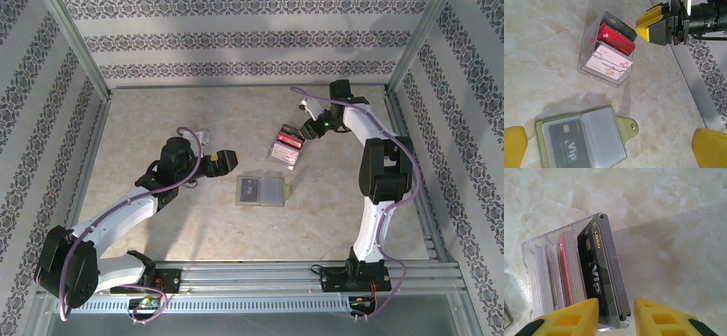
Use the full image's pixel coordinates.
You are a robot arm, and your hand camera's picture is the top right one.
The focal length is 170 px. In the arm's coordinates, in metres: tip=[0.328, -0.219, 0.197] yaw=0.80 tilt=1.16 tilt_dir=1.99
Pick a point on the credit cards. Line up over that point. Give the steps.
Credit cards: at (614, 42)
Going straight down, the gripper lands at: (516, 158)
Gap right in the picture ~ 0.111 m
Gap up in the picture ~ 0.220 m
Picture right, in the arm's axes = (cos(yaw), sin(yaw)) = (cos(0.80), sin(0.80)) = (0.697, 0.717)
Picture up, in the arm's axes = (-sin(yaw), cos(yaw)) = (-0.717, 0.697)
Move = gap right * picture right + gap up * picture up = 0.111 * (0.697, 0.717) + 0.220 * (-0.717, 0.697) = (-0.080, 0.233) m
Goal = tip + move = (0.328, -0.219) + (-0.080, 0.233) = (0.248, 0.014) m
Distance to move = sqrt((-0.080)**2 + 0.233**2) = 0.246 m
Lined up already (within 0.02 m)? 0.246 >= 0.02, so no
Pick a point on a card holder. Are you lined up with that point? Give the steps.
Card holder: at (623, 124)
Going straight down, the gripper lands at: (516, 158)
Gap right in the picture ~ 0.182 m
Gap up in the picture ~ 0.077 m
Picture right, in the arm's axes = (cos(yaw), sin(yaw)) = (cos(0.80), sin(0.80)) = (0.697, 0.717)
Picture up, in the arm's axes = (-sin(yaw), cos(yaw)) = (-0.717, 0.697)
Move = gap right * picture right + gap up * picture up = 0.182 * (0.697, 0.717) + 0.077 * (-0.717, 0.697) = (0.072, 0.184) m
Goal = tip + move = (0.328, -0.219) + (0.072, 0.184) = (0.400, -0.035) m
Distance to move = sqrt(0.072**2 + 0.184**2) = 0.198 m
Lined up (within 0.02 m)? 0.198 >= 0.02, so no
